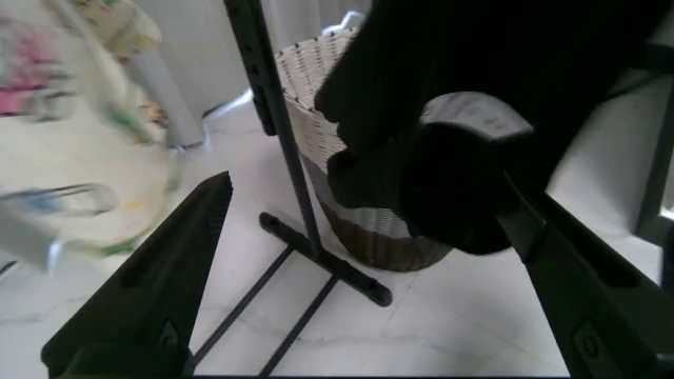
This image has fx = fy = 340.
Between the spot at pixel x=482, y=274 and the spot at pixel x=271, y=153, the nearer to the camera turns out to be the spot at pixel x=482, y=274.
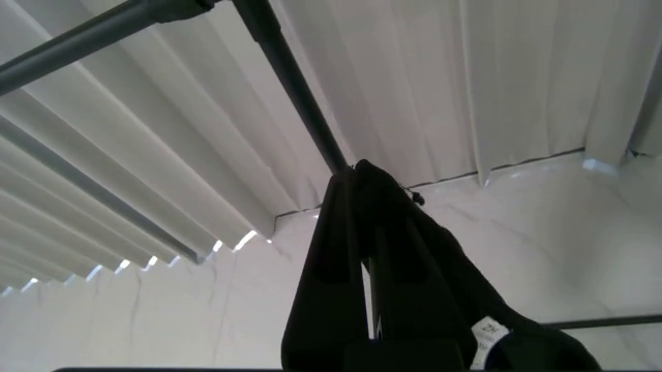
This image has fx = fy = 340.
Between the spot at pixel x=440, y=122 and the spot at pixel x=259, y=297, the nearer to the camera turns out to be the spot at pixel x=440, y=122.
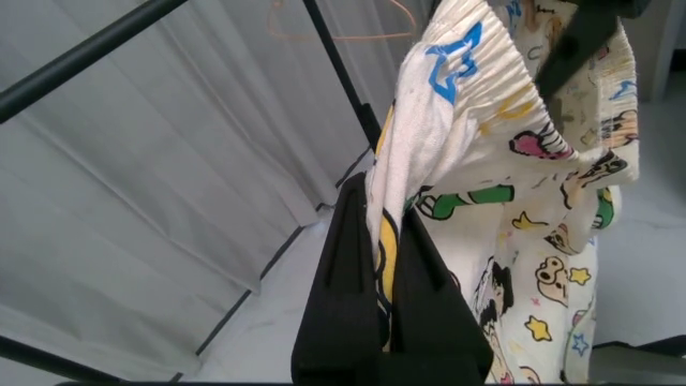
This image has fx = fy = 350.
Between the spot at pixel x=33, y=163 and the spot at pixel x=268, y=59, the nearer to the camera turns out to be the spot at pixel x=33, y=163.
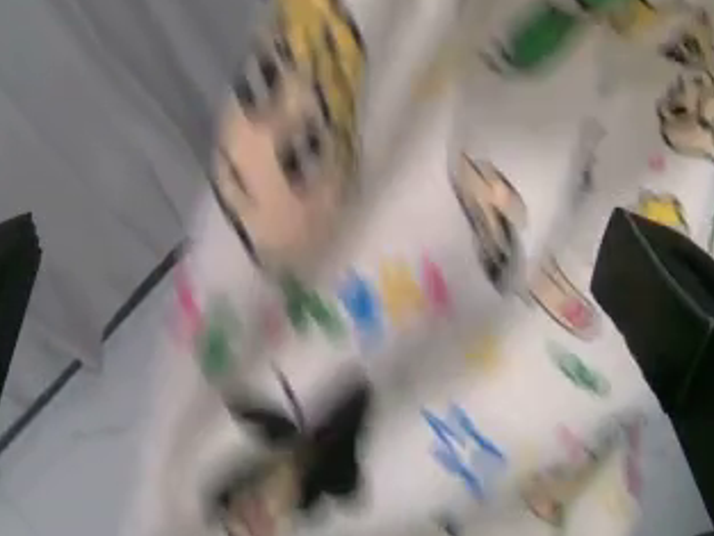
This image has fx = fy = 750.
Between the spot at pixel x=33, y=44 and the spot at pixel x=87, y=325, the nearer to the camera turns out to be the spot at pixel x=33, y=44.
